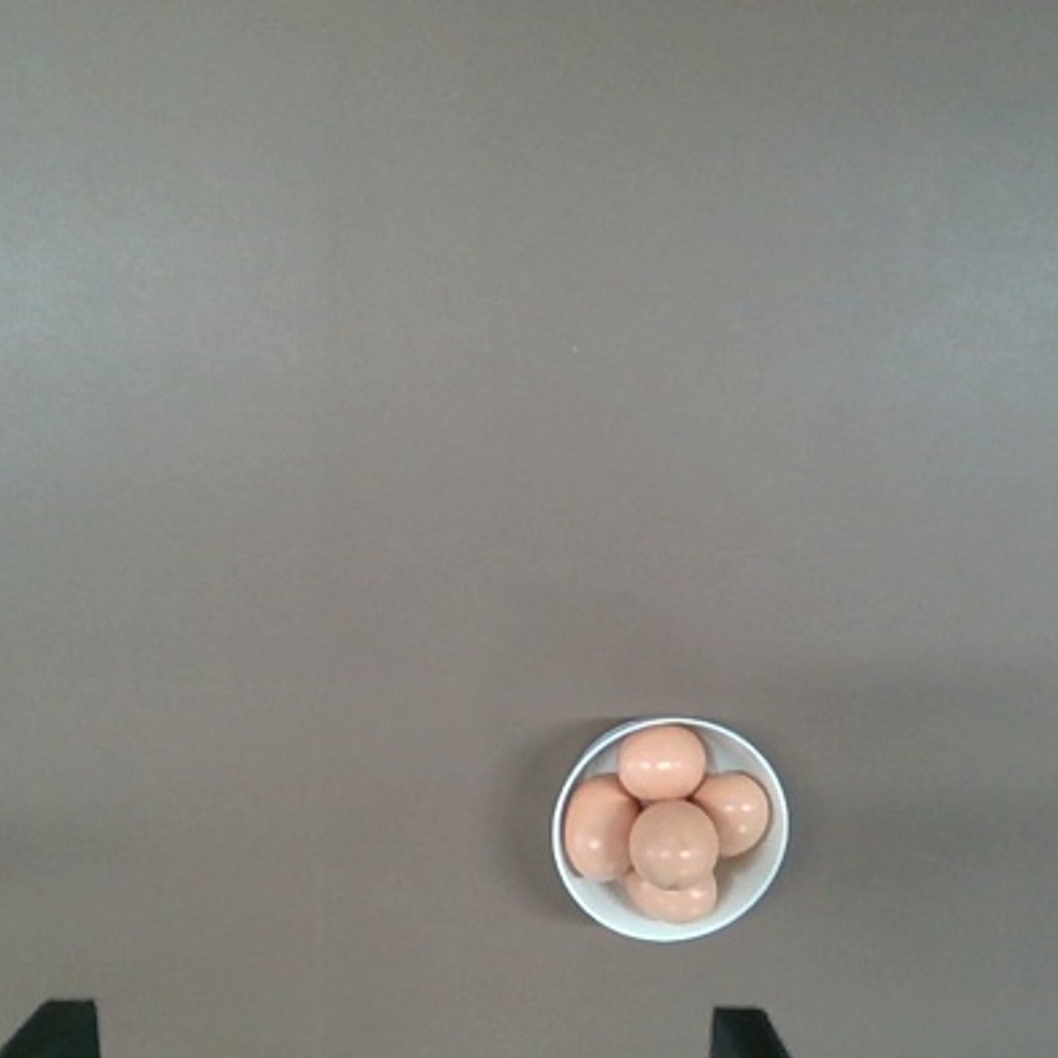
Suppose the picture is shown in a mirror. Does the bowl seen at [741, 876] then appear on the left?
yes
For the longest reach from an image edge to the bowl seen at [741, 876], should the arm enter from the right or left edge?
left
